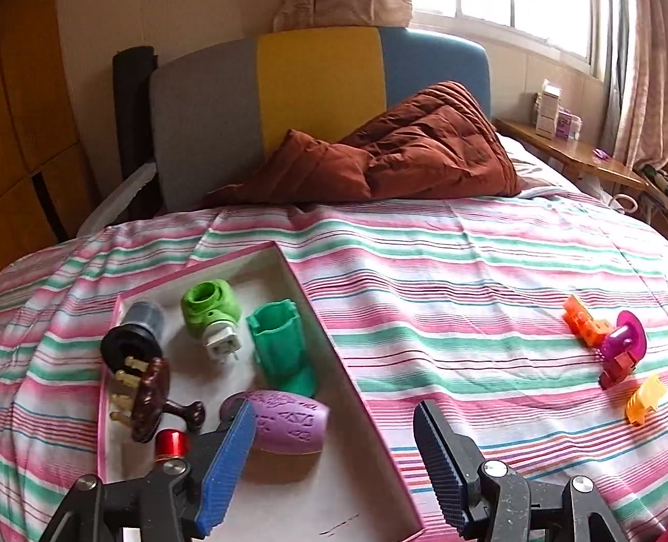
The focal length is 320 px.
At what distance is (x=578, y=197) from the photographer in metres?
0.542

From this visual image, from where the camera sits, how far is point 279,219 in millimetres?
443

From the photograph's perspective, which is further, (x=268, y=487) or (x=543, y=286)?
(x=543, y=286)

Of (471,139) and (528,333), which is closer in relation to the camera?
(528,333)

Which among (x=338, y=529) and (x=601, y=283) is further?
(x=601, y=283)

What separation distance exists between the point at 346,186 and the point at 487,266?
219mm

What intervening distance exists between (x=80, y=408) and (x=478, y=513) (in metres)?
0.330

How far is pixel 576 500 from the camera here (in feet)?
0.148

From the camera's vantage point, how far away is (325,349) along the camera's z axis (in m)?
0.232

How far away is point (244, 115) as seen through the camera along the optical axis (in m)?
0.878

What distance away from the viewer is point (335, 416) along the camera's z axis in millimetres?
204

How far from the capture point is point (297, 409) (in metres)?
0.183

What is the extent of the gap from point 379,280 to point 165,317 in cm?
22.1

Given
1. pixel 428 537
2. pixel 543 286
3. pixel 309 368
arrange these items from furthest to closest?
pixel 543 286
pixel 309 368
pixel 428 537

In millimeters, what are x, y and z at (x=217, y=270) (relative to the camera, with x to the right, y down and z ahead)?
(-124, -3, 325)

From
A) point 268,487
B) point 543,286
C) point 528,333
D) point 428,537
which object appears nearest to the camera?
point 428,537

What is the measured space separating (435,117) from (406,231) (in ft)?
1.086

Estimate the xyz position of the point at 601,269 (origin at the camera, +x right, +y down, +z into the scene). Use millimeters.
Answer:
(396, -21, 350)

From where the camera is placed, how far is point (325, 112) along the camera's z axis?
2.916 ft

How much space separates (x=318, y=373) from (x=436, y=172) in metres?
0.368

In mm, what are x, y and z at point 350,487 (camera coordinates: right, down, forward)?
(11, 132, 163)

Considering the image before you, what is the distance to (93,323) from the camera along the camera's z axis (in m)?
0.305

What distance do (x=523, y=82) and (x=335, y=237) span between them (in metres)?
1.380
